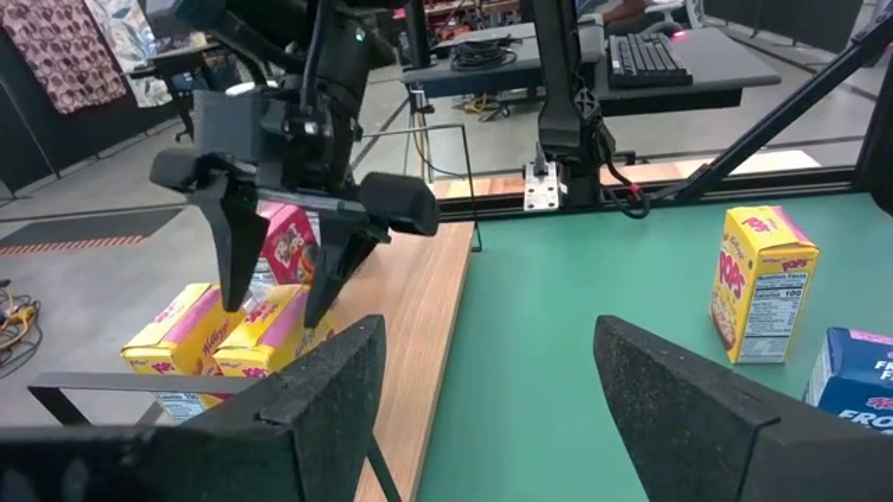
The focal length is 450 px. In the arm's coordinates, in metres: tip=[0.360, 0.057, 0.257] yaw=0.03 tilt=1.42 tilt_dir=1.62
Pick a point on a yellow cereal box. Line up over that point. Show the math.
Yellow cereal box: pixel (768, 253)
Spot straight below the gripper: below the picture
Gap right in the picture ≈ 0.211 m
Gap up in the picture ≈ 0.213 m
Picture right, in the arm's axes = (cos(yaw), sin(yaw)) = (cos(0.03), sin(0.03)) = (1.000, 0.030)
Picture up, in the arm's axes = (-sin(yaw), cos(yaw)) = (-0.030, 1.000)
Move = gap right × picture right + gap up × picture up = 0.211 × (1.000, 0.030) + 0.213 × (-0.030, 1.000) = (0.205, 0.219) m
Goal = tip + move = (0.360, 0.057) + (0.205, 0.219) = (0.565, 0.276) m
Length of the move = √(0.205² + 0.219²) = 0.300 m
Lined up before the move (within 0.02 m)? 0.300 ≥ 0.02, so no
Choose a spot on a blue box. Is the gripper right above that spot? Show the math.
Blue box: pixel (851, 381)
Spot straight below the gripper: below the picture
Gap right in the picture ≈ 0.185 m
Gap up in the picture ≈ 0.091 m
Picture right, in the arm's axes = (cos(yaw), sin(yaw)) = (cos(0.03), sin(0.03)) = (1.000, 0.030)
Picture up, in the arm's axes = (-sin(yaw), cos(yaw)) = (-0.030, 1.000)
Move = gap right × picture right + gap up × picture up = 0.185 × (1.000, 0.030) + 0.091 × (-0.030, 1.000) = (0.182, 0.097) m
Goal = tip + move = (0.360, 0.057) + (0.182, 0.097) = (0.542, 0.154) m
Length of the move = √(0.182² + 0.097²) = 0.206 m
Lined up (within 0.02 m)? 0.206 ≥ 0.02, so no
